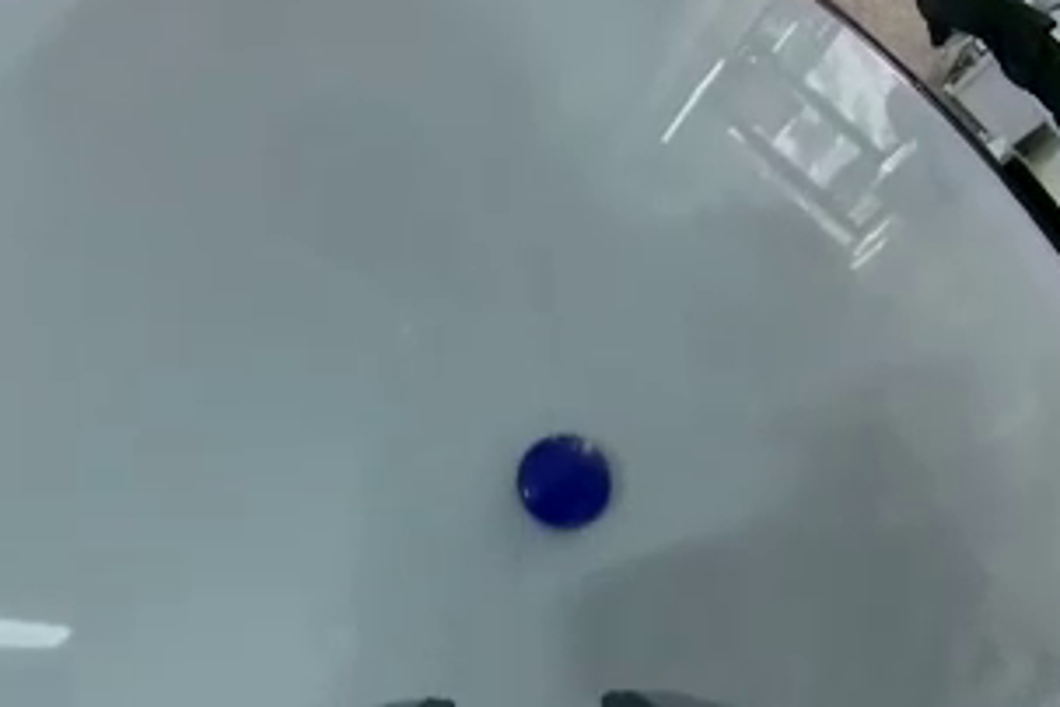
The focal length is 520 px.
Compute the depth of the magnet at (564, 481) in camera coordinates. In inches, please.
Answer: Approximately 8.3in.
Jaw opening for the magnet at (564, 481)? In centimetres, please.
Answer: Maybe 4.0cm.
